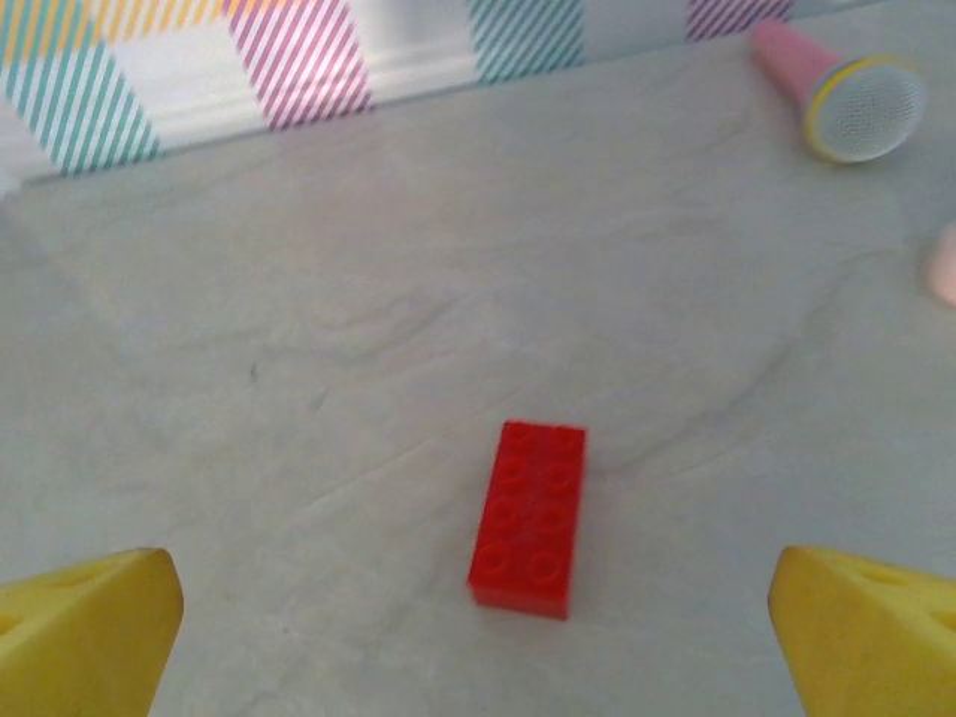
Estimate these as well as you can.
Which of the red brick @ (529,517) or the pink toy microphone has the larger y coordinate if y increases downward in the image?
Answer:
the red brick
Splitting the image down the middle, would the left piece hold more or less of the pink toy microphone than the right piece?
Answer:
less
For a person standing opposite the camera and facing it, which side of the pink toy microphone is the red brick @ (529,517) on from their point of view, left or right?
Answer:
right
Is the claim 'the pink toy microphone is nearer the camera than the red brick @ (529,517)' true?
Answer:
no
